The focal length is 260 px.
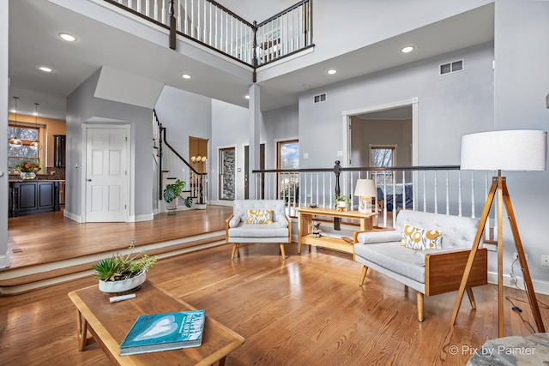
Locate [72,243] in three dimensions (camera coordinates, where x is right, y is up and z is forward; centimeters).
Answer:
(-283, -84, 366)

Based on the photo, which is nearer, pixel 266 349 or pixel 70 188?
pixel 266 349

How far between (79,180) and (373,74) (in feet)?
20.6

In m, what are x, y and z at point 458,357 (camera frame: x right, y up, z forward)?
(1.18, -1.12, 1.68)

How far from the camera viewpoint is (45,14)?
10.0ft

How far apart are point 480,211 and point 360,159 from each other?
4821 mm

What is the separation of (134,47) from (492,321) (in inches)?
205

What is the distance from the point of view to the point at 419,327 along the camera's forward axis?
2014mm

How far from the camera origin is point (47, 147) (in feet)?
27.4

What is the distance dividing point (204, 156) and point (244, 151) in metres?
2.44

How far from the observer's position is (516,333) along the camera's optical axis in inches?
76.5

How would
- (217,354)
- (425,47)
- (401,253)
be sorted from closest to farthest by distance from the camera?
(217,354) → (401,253) → (425,47)

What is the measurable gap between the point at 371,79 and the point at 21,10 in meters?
5.13

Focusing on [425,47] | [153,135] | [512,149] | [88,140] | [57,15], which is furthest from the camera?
[153,135]

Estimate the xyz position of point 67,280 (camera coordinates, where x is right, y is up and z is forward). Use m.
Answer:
(-2.31, -1.09, 2.91)

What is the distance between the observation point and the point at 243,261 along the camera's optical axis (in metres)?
3.66

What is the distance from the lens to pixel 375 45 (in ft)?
12.6

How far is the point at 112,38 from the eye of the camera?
3562mm

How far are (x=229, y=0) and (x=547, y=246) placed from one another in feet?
26.3

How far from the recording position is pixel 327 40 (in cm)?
425

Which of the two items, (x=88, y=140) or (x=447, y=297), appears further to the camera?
(x=88, y=140)

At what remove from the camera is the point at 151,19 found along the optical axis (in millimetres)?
3648

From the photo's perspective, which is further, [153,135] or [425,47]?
[153,135]
